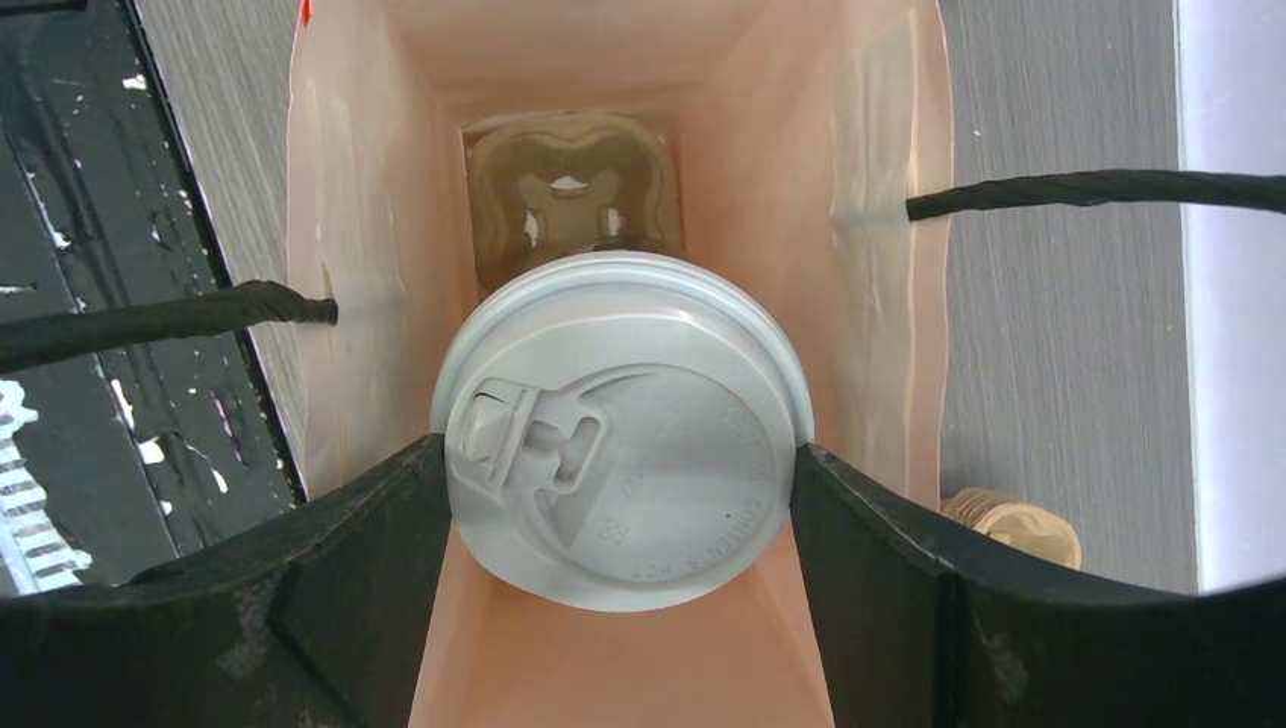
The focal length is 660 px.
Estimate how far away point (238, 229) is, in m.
0.330
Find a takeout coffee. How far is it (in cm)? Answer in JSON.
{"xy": [622, 425], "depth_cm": 13.8}
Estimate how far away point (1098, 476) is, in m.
0.562
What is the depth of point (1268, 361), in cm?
54.8
